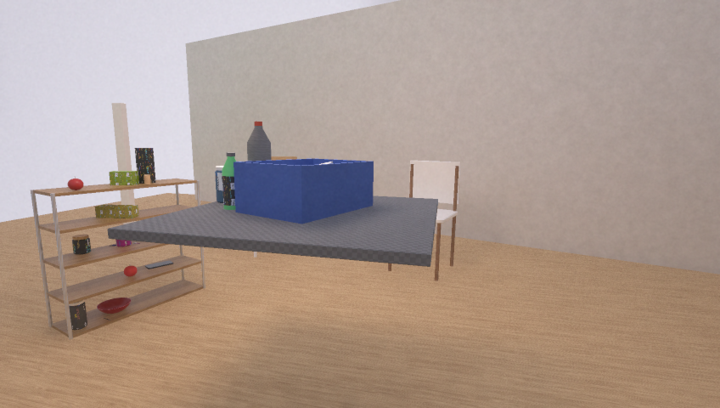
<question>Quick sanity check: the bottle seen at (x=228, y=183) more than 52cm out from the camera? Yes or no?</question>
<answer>Yes</answer>
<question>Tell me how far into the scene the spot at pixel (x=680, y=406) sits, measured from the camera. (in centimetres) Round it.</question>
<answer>140</answer>
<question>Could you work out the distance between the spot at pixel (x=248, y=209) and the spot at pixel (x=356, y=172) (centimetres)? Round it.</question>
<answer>38</answer>
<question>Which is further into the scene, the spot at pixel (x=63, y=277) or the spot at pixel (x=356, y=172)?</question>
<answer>spot at pixel (x=63, y=277)</answer>
